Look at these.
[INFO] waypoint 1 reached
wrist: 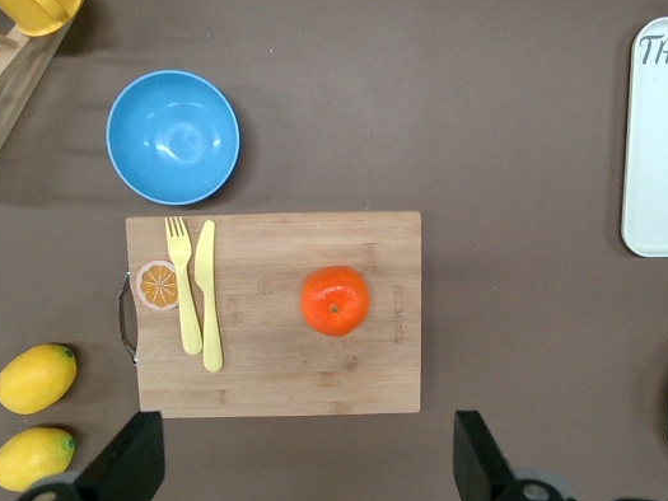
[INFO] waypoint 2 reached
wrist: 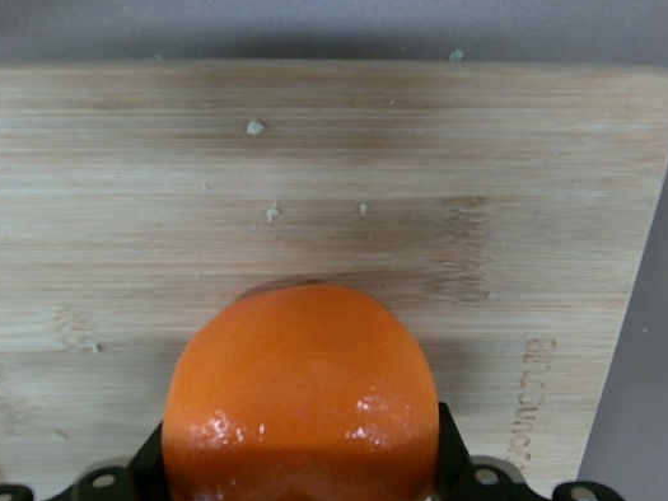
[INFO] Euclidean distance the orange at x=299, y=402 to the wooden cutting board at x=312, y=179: 60 millimeters.
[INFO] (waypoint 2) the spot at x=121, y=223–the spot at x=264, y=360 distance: 63 millimeters.
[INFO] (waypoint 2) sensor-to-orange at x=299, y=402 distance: 110 millimeters.
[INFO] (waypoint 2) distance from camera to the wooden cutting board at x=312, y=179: 137 millimeters.
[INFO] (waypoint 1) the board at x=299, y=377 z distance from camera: 577 millimeters.
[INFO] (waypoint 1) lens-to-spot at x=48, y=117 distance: 545 millimeters.
